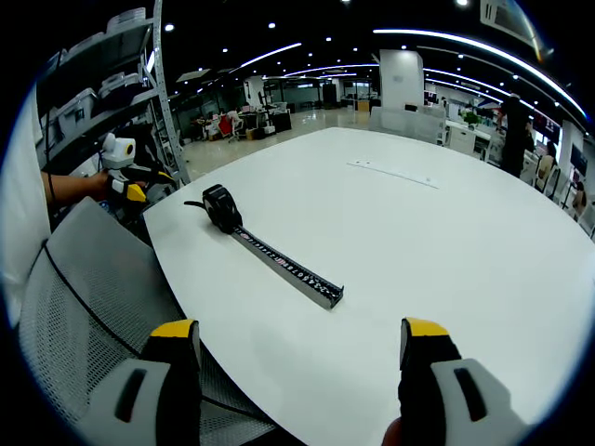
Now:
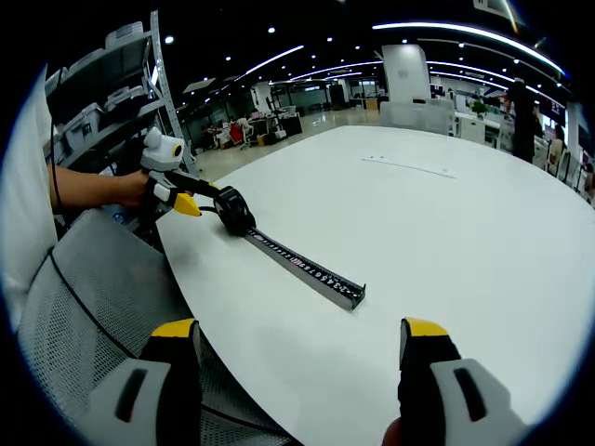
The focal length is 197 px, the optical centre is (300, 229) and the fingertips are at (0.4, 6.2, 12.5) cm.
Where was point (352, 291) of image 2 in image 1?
[331, 292]
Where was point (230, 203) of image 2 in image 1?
[219, 201]
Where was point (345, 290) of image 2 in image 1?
[325, 290]
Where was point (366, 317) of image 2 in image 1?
[345, 316]
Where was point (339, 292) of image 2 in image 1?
[319, 292]
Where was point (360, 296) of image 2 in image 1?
[338, 297]
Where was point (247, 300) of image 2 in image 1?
[234, 296]
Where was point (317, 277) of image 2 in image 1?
[299, 277]
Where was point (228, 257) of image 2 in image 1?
[215, 254]
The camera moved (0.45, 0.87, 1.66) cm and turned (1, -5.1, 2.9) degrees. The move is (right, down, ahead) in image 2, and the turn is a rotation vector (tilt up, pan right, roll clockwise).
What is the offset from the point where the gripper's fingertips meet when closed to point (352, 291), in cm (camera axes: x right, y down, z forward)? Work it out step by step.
Match in image 1: (331, 292)
Lens distortion: small
Corrected for the turn = (331, 292) rotated by (-1, 5.1, -2.9) degrees = (353, 295)
Disparity in y = 295 - 291 = 4 px, too small to triangulate
Depth by eye ~ 20.6 cm
Right of the camera ~ 5.8 cm
Down from the camera ~ 6.9 cm
Offset = (right, down, depth) - fingertips = (5.8, 6.9, 20.6) - (0.4, 6.2, 12.5) = (5.4, 0.7, 8.1) cm
Would the fingertips close on that exact spot? no
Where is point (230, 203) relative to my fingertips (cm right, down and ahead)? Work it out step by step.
Match in image 1: (219, 201)
Lens distortion: small
Corrected for the turn = (219, 201) rotated by (-1, 5.1, -2.9) degrees = (238, 209)
Disparity in x = 238 - 230 = 8 px, too small to triangulate
Depth by eye ~ 33.3 cm
Right of the camera ~ -12.6 cm
Down from the camera ~ -4.7 cm
Offset = (right, down, depth) - fingertips = (-12.6, -4.7, 33.3) - (0.4, 6.2, 12.5) = (-13.0, -10.9, 20.8) cm
Would the fingertips close on that exact spot? no
